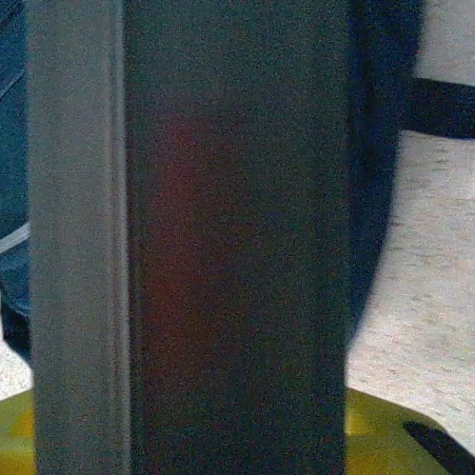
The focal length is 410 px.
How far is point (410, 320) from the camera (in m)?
0.19
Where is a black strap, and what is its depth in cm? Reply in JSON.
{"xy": [464, 107], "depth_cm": 18.1}
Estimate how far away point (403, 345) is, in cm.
19.5
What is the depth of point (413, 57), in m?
0.19
